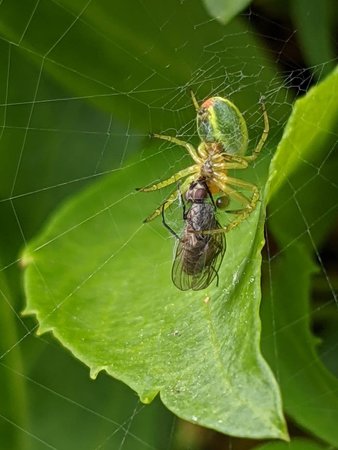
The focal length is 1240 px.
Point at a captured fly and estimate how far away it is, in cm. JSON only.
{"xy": [196, 242], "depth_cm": 7.3}
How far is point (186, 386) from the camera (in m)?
0.06
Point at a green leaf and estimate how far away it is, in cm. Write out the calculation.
Pixel: (149, 312)
Edge pixels: (55, 216), (285, 430)
Apparent span = sqrt((285 - 55)^2 + (430 - 216)^2) = 314 px
Actual span: about 1.8 cm
Depth = focal length * actual span / apparent span = 1240 * 1.8 / 314 = 7.1 cm
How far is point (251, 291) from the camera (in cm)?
6.3
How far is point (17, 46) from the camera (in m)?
0.08
